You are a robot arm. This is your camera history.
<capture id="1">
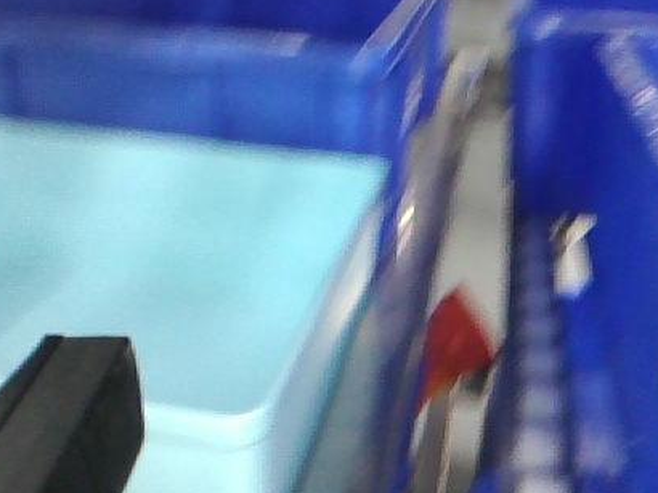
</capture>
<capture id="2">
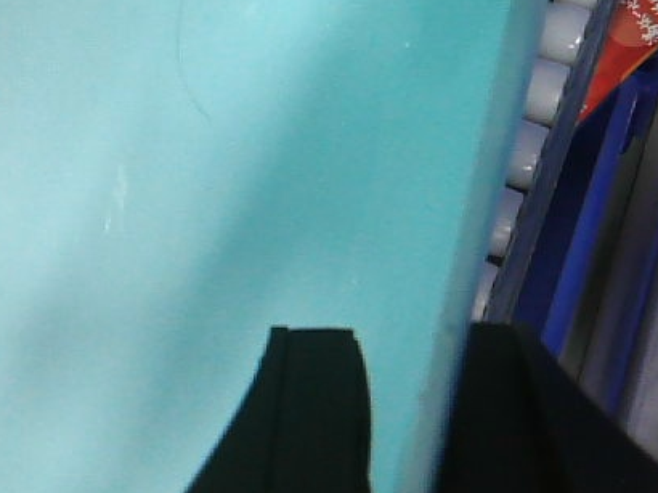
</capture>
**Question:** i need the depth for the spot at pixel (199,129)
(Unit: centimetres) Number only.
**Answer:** 22

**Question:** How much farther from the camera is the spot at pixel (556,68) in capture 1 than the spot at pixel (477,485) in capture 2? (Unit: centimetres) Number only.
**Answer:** 53

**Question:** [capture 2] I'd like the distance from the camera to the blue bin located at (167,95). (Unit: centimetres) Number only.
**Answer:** 22

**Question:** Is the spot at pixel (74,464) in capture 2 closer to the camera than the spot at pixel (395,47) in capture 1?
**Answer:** Yes.

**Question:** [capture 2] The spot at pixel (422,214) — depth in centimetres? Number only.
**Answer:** 22

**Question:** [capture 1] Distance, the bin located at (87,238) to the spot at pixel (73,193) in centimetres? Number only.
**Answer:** 4

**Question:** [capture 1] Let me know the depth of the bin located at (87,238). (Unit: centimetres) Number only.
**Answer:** 55

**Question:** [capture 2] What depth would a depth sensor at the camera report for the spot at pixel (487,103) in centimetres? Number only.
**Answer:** 21

